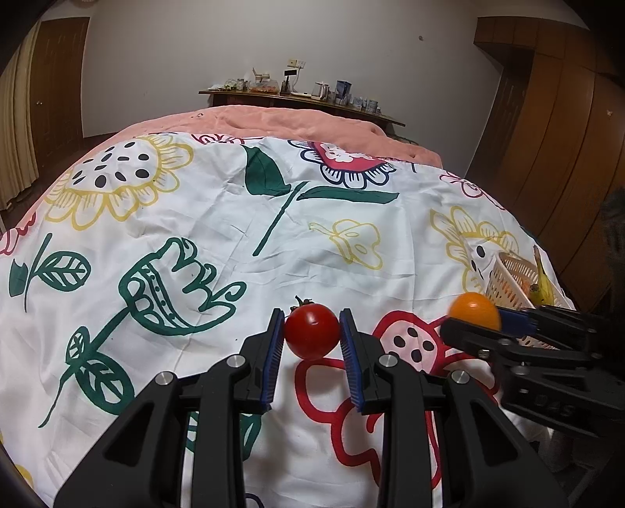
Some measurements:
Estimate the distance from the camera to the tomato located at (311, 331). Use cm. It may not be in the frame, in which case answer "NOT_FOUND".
11.1
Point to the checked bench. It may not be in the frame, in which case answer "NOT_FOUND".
NOT_FOUND
